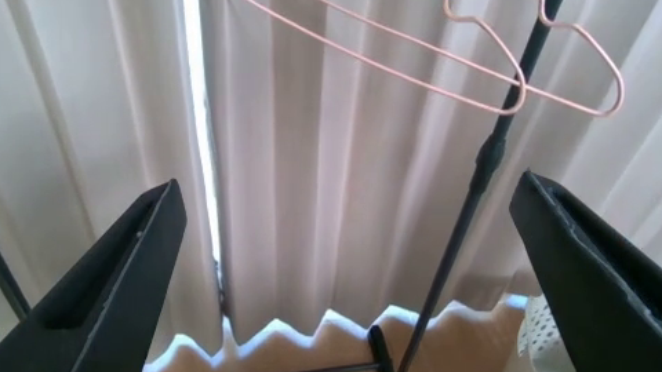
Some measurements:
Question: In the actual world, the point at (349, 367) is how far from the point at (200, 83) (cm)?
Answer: 88.5cm

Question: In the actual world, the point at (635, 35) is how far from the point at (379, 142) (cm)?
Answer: 49.0cm

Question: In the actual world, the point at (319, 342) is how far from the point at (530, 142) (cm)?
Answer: 79.2cm

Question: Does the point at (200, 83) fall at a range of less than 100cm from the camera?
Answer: yes

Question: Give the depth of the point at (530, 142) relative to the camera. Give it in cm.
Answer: 101.3cm

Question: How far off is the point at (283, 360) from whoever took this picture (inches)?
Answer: 49.4in

